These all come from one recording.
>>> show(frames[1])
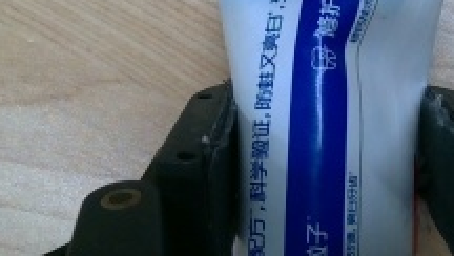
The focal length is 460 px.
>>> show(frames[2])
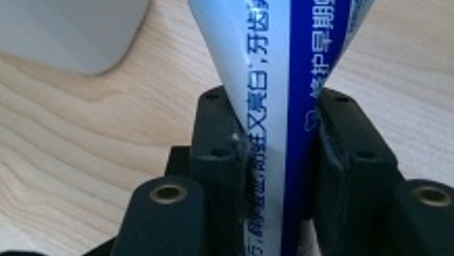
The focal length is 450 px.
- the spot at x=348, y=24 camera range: 0.076 m.
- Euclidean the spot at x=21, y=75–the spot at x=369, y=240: 0.233 m.
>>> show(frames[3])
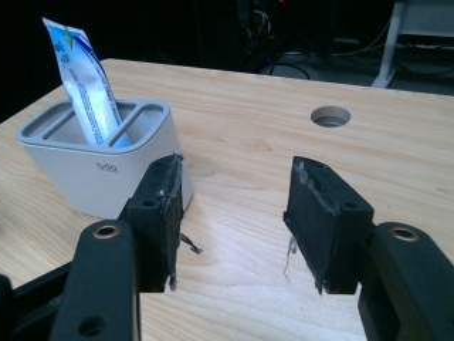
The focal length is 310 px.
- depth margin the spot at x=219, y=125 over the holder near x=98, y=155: 0.192 m.
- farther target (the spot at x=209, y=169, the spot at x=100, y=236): The spot at x=209, y=169.
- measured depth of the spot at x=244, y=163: 0.373 m.
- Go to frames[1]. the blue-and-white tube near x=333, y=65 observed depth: 0.084 m.
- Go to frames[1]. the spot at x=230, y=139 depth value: 0.079 m.
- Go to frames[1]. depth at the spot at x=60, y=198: 0.121 m.
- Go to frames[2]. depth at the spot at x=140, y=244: 0.061 m.
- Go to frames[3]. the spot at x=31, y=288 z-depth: 0.061 m.
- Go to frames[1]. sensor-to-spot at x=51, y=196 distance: 0.121 m.
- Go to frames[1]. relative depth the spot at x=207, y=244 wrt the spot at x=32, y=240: -0.047 m.
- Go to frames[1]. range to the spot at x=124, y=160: 0.118 m.
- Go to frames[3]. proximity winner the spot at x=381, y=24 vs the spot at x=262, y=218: The spot at x=262, y=218.
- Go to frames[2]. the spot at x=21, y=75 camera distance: 0.258 m.
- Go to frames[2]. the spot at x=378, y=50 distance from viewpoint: 0.232 m.
